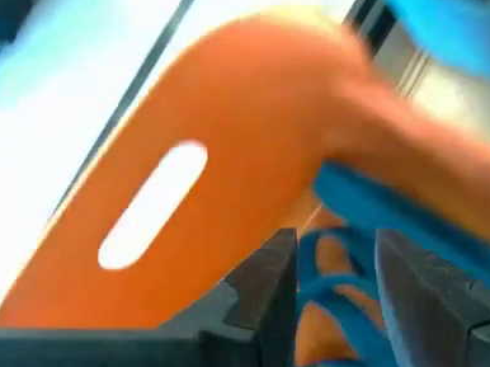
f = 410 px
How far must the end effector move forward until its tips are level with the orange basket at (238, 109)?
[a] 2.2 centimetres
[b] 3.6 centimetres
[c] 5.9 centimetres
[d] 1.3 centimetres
[c]
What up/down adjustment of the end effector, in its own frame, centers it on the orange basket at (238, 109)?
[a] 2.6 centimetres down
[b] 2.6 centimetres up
[b]
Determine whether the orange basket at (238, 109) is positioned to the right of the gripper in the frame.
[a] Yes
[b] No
[b]
